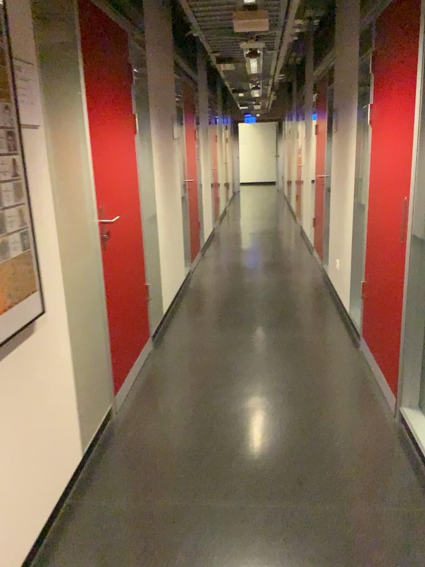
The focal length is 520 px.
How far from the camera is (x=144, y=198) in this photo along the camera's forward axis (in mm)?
3779

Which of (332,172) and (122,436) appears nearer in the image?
(122,436)

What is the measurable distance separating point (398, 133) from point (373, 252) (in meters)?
0.77

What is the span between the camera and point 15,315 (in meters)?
1.66

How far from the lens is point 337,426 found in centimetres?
263

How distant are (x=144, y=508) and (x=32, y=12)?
78.0 inches

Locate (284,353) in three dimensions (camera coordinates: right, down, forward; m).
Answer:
(0.50, 0.49, 3.58)

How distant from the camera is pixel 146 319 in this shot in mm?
3708

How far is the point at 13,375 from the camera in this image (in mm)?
1671

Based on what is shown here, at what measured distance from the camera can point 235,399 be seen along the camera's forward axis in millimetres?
2963

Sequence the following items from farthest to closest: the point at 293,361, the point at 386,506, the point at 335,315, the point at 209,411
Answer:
the point at 335,315 → the point at 293,361 → the point at 209,411 → the point at 386,506

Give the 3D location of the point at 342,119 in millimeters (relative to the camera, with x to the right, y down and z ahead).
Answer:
(1081, -1366, 4279)

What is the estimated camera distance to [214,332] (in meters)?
4.05

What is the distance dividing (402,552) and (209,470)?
34.0 inches

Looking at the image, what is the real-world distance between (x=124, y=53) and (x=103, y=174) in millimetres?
796

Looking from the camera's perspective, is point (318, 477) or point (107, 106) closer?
point (318, 477)

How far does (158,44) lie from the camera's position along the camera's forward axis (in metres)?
4.09

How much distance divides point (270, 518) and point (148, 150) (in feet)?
9.13

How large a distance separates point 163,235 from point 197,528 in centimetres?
267

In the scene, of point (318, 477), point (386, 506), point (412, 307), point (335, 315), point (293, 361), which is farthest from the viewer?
point (335, 315)

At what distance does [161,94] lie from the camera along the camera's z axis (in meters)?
4.14

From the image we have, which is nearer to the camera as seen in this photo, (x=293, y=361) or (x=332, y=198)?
(x=293, y=361)

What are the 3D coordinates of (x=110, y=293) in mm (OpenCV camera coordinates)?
(-555, 54, 2807)
